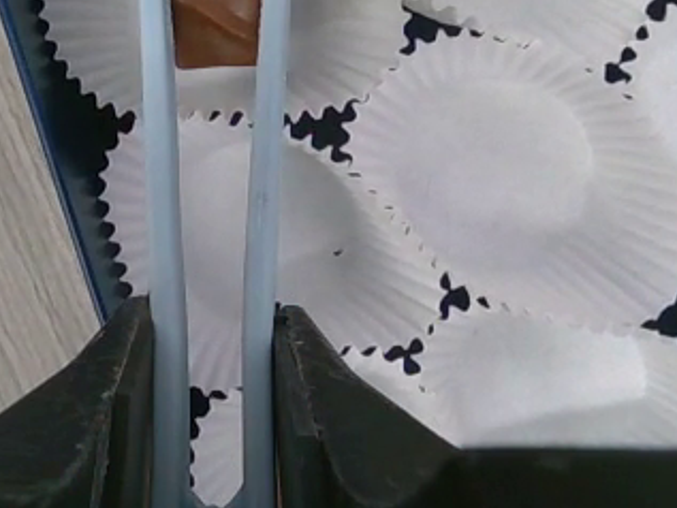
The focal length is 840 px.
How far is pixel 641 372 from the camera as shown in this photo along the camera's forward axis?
202 mm

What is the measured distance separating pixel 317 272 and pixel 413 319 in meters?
0.024

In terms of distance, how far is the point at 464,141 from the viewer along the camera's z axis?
0.611 feet

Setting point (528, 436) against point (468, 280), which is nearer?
point (468, 280)

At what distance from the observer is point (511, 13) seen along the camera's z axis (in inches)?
7.24

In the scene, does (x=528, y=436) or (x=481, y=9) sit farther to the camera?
(x=528, y=436)

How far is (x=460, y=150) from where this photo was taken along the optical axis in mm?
187

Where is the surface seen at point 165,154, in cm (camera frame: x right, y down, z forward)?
(-3.1, -1.7, 14.4)

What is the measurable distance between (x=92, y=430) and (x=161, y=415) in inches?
1.84

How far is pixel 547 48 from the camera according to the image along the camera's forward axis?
17.9cm

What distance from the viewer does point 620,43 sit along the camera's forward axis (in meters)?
0.182

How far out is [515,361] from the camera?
211 millimetres

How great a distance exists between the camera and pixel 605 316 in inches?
7.63

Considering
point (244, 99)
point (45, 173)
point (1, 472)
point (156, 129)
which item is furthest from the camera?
point (45, 173)

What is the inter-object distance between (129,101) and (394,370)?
0.084 metres

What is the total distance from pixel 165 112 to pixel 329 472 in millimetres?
88

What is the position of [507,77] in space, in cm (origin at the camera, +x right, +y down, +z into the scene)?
(3.5, -3.7, 18.1)

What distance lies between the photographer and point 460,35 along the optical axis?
178 mm

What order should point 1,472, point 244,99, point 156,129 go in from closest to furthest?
point 1,472
point 156,129
point 244,99

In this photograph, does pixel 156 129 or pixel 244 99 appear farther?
pixel 244 99

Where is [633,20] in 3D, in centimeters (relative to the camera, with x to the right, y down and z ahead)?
(6.1, -4.9, 18.1)

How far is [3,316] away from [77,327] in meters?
0.021

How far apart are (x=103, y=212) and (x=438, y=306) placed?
77mm
